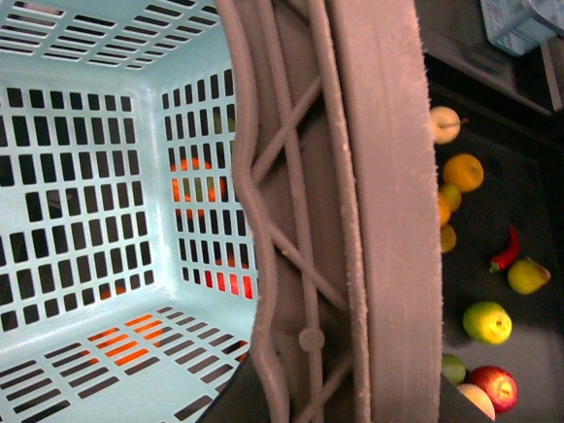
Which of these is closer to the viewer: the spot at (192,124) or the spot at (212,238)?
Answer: The spot at (212,238)
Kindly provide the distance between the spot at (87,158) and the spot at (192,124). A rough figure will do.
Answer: 13 cm
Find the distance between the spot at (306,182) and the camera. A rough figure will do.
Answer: 7 cm
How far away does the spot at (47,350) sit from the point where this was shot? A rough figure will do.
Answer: 28 cm
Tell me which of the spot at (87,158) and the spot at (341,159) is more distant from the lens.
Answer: The spot at (87,158)
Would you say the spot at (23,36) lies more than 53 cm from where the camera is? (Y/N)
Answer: N
